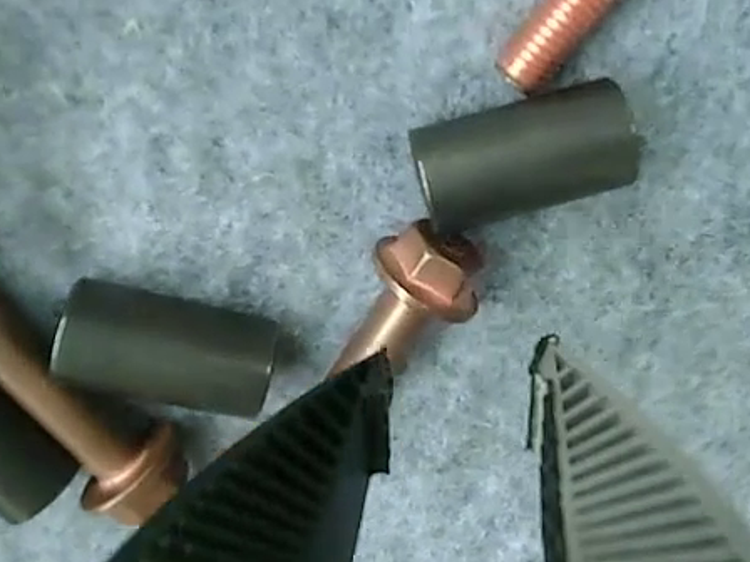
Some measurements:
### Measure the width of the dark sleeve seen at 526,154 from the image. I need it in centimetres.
1.8 centimetres.

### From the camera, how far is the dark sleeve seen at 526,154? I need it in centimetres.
11.5 centimetres.

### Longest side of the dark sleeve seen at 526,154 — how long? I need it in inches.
1.3 inches.

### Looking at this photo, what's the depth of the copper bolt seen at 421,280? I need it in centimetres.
12.2 centimetres.

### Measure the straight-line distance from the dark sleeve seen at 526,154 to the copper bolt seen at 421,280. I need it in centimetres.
2.6 centimetres.

